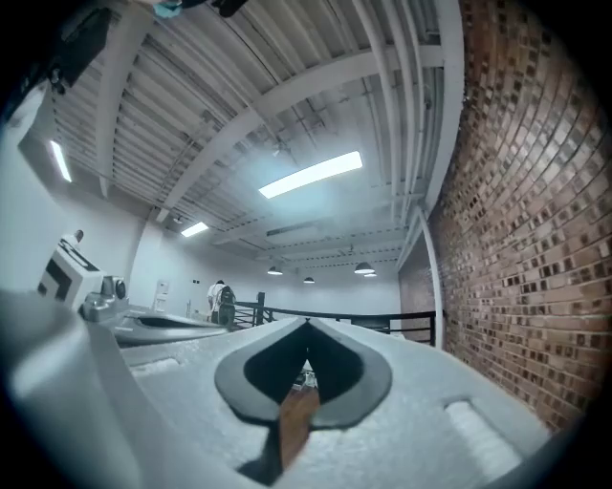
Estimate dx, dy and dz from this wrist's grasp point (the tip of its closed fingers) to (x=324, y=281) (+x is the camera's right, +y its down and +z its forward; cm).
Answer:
(88.1, 174.3, 713.8)

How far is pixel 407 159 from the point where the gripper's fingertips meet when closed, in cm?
197.9

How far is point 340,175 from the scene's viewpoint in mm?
2121

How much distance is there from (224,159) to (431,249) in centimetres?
324.1

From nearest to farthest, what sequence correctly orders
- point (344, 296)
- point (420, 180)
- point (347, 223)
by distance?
point (420, 180) → point (347, 223) → point (344, 296)

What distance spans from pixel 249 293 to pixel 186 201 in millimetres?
4036

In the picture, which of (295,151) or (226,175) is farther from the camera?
(226,175)

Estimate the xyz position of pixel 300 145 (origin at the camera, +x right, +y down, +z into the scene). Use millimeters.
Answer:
(-88, -1304, 1654)

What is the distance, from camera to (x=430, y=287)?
82.06 inches

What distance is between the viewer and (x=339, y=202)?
2.51m

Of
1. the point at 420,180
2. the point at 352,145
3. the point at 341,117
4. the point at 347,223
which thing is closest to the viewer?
the point at 341,117

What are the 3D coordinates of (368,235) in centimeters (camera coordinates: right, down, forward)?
(175.8, -31.0, 398.0)

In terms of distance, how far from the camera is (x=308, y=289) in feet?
23.98

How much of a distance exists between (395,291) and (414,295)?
279.2 cm

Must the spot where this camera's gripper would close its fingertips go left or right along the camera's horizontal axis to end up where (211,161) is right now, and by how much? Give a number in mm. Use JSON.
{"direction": "left", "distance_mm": 1170}

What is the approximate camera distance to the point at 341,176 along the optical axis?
7.023ft

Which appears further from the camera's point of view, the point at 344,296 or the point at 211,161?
the point at 344,296

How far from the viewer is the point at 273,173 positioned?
2110 millimetres

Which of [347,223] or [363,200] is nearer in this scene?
[363,200]

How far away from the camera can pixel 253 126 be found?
110.0cm

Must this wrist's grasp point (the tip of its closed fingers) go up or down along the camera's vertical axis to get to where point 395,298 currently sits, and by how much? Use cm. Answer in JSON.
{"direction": "down", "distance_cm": 229.7}

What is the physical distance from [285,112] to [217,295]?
2980mm

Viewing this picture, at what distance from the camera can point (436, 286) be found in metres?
1.50

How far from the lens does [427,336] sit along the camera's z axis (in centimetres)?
202.5

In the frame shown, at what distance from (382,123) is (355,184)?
1091mm

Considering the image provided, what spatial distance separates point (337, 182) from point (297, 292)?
6.35 m

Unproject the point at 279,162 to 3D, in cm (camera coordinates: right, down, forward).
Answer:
(-40.6, -121.9, 192.5)
